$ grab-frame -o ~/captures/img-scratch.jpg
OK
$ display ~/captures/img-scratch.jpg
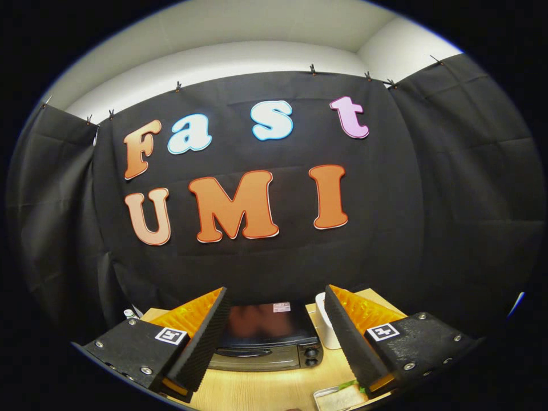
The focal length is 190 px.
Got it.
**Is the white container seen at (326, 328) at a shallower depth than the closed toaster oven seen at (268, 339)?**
No.

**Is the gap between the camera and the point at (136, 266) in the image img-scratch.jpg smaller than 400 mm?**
No.

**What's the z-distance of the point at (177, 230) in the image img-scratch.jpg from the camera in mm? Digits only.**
748

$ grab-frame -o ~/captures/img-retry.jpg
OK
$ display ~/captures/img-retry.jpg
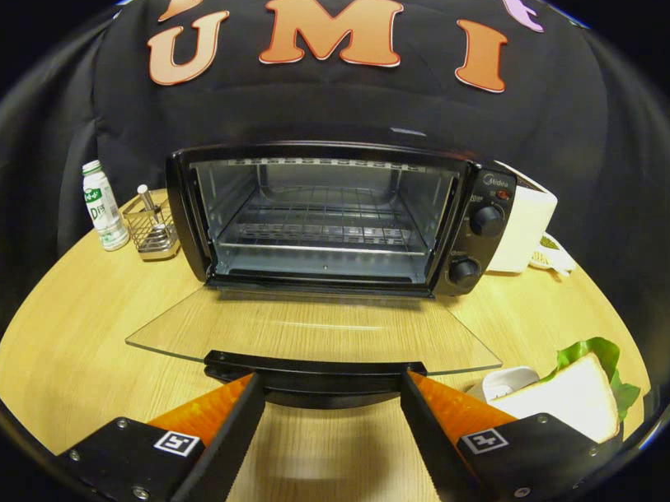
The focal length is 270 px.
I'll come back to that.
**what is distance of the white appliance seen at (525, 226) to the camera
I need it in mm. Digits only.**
320

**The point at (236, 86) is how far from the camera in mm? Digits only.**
551

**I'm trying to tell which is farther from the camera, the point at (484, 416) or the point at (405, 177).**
point at (405, 177)

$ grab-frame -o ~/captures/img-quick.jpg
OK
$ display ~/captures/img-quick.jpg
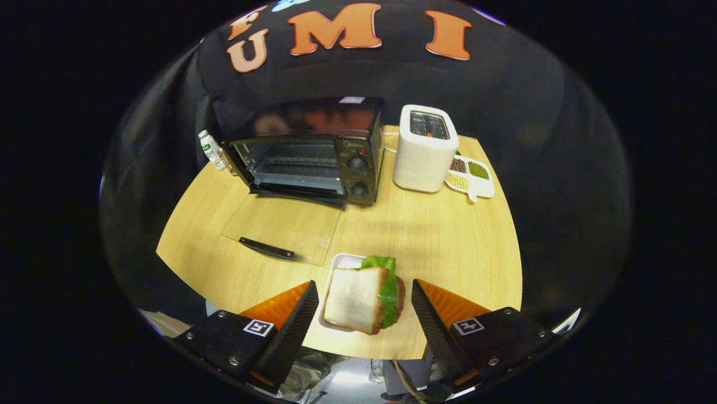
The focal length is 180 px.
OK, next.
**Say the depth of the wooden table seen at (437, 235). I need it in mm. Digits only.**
365

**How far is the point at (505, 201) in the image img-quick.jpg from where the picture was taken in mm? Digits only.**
410

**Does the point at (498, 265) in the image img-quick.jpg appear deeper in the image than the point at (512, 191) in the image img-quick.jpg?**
No.

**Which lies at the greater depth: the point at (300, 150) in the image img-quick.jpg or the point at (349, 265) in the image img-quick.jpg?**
point at (300, 150) in the image img-quick.jpg

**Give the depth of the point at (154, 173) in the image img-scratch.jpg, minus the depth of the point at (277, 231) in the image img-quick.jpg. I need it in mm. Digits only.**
381

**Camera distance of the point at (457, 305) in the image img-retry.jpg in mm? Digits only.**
317

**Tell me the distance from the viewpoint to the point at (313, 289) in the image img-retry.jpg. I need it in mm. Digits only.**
288

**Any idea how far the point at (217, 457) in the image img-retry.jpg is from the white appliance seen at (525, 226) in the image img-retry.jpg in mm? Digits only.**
428

